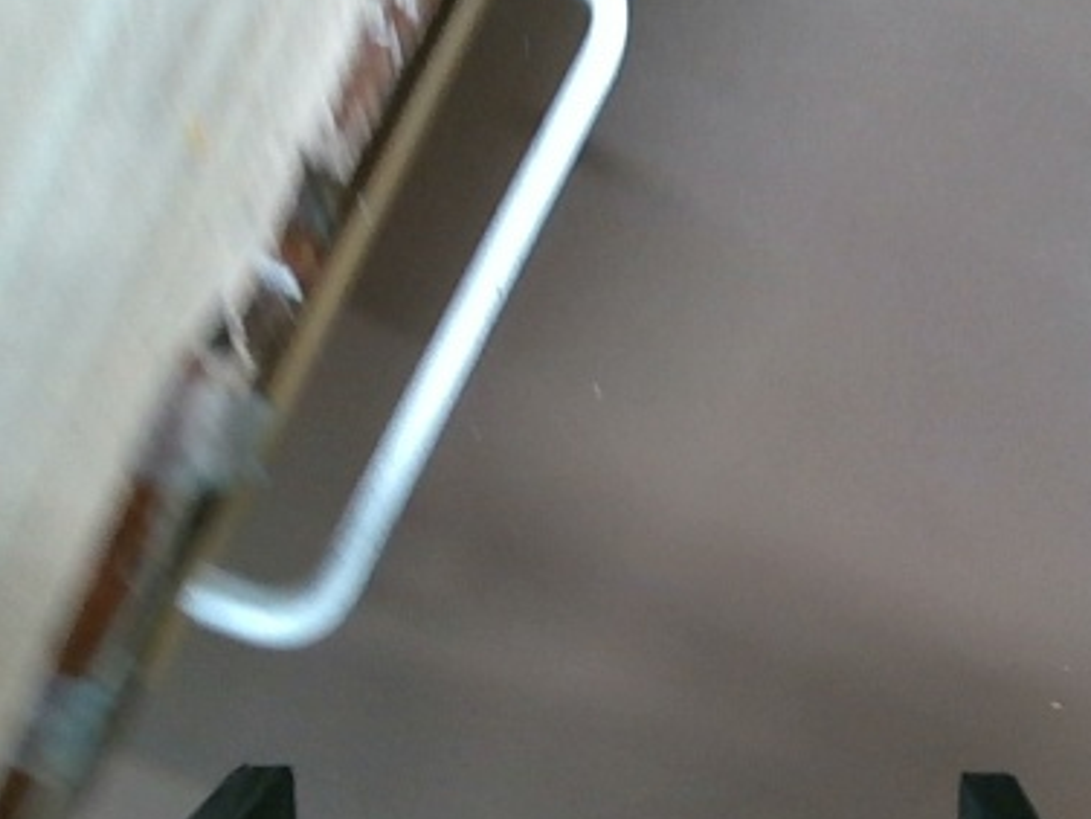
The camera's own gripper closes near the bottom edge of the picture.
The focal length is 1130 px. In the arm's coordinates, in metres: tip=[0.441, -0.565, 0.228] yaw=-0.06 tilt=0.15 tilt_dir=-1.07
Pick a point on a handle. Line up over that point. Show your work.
Handle: pixel (265, 617)
Where the gripper would land: (617, 418)
Offset right in the image ≈ -0.080 m
Offset up in the image ≈ -0.007 m
Image right, in the arm's axes = (cos(yaw), sin(yaw)) = (cos(-0.06), sin(-0.06)) = (0.998, -0.060)
Image up, in the arm's axes = (-sin(yaw), cos(yaw)) = (0.060, 0.998)
Move = offset right × image right + offset up × image up = -0.080 × (0.998, -0.060) + (-0.007) × (0.060, 0.998) = (-0.080, -0.002) m
Target = tip + move = (0.441, -0.565) + (-0.080, -0.002) = (0.361, -0.567) m
Length of the move = √((-0.080)² + (-0.002)²) = 0.080 m
Lined up before moving (within 0.02 m)? 0.080 ≥ 0.02, so no
